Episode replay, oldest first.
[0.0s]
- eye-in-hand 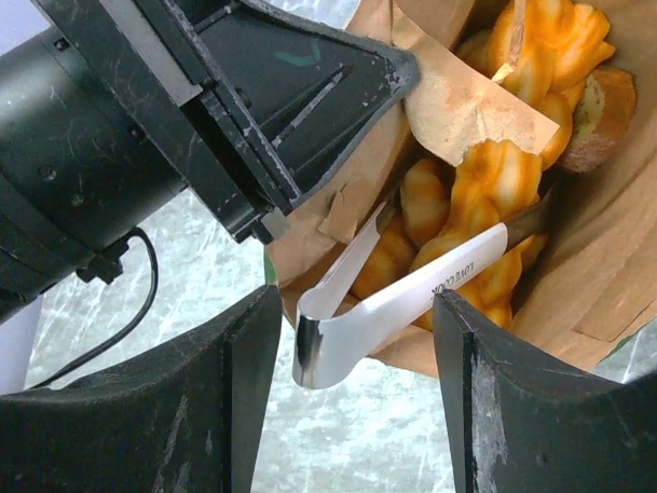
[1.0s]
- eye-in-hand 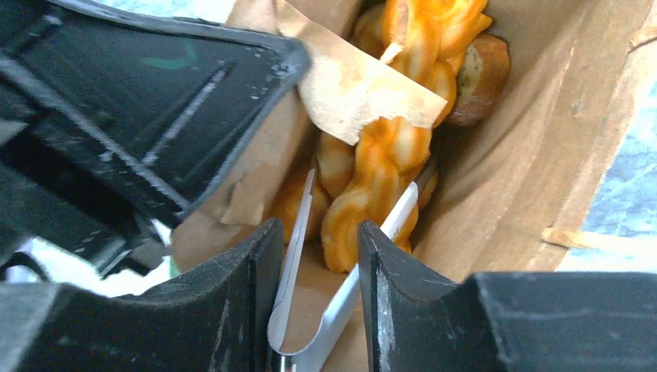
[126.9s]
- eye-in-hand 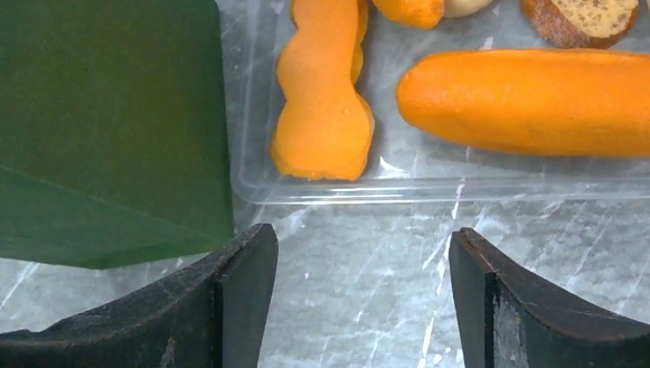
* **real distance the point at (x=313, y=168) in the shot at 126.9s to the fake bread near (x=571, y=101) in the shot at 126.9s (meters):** 0.172
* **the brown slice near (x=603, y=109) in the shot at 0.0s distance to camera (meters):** 0.253
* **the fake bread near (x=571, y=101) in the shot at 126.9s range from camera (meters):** 0.274
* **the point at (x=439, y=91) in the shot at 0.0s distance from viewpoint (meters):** 0.194
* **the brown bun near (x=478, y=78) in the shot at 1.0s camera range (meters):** 0.229
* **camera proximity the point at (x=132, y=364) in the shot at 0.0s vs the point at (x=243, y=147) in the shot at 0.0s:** point at (x=132, y=364) in the shot at 0.0s
